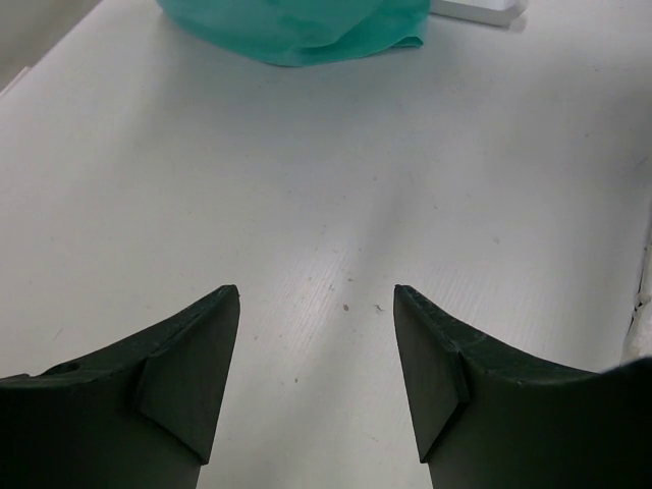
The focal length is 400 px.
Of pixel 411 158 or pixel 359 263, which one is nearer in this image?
pixel 359 263

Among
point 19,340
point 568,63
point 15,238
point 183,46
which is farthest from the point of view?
point 183,46

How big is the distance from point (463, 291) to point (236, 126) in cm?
28.5

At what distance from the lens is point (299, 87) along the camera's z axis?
1.448 ft

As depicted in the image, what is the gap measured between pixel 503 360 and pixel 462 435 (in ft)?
0.053

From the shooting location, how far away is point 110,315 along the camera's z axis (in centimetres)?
35.1

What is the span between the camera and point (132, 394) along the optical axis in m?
0.071

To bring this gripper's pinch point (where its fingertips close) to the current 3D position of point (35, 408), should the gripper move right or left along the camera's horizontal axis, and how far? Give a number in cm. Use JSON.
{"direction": "left", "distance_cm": 3.0}

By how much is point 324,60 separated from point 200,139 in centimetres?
16.7

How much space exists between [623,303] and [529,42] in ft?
0.990

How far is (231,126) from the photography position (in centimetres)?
42.7

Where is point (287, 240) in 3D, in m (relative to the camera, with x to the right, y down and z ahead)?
(-0.038, -0.008, 0.365)

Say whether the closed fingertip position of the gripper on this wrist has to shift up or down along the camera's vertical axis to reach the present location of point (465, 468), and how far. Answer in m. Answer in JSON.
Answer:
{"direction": "down", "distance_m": 0.026}

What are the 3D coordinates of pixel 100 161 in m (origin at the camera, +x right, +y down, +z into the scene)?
(-0.245, -0.095, 0.424)

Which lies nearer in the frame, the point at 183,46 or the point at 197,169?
the point at 197,169

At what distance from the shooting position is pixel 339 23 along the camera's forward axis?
1.417 ft

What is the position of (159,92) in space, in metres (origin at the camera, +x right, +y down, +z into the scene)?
(-0.197, -0.183, 0.459)

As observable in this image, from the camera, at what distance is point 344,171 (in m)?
0.391

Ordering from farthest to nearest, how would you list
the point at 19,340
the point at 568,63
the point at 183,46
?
the point at 183,46 > the point at 568,63 > the point at 19,340

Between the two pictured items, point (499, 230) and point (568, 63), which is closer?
point (499, 230)

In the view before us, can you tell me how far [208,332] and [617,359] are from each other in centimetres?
32.1

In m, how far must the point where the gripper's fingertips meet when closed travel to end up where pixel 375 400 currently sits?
0.187

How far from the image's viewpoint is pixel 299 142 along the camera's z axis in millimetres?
411

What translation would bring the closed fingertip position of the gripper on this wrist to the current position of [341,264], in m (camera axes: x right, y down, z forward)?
(0.017, -0.004, 0.202)

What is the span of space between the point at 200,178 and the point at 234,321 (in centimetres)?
29.3

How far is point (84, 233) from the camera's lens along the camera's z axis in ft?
1.272

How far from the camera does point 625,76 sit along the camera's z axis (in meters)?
0.409
